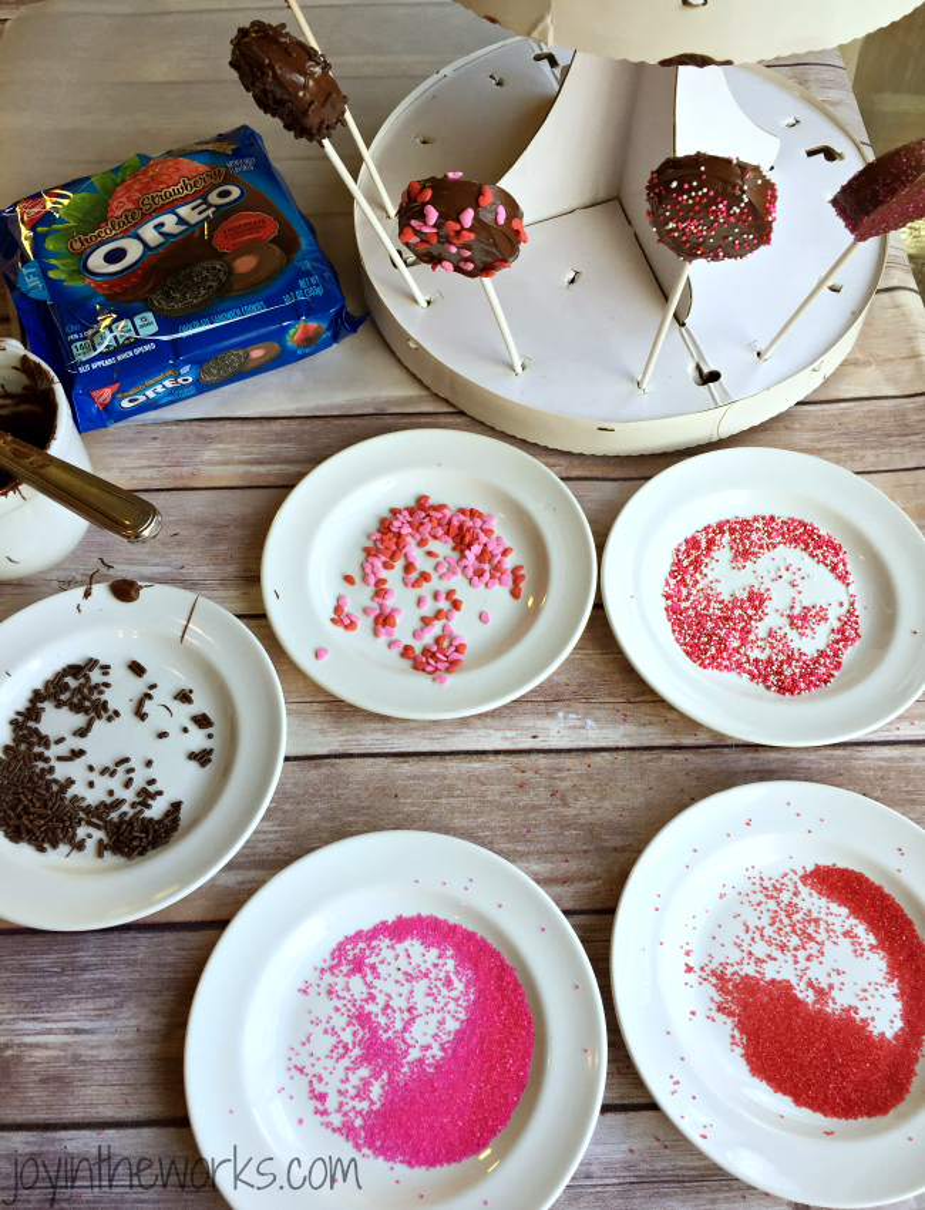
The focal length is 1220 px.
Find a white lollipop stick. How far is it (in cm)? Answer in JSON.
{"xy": [373, 221], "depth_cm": 55.4}
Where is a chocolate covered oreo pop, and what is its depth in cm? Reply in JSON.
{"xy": [707, 219], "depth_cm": 46.1}
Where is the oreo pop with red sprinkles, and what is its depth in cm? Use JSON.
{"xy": [461, 225], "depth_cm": 48.5}
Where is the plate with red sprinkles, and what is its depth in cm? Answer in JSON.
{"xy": [429, 574], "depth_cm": 57.3}
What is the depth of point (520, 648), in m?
0.548
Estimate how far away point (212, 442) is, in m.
0.618
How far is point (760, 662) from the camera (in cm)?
55.5
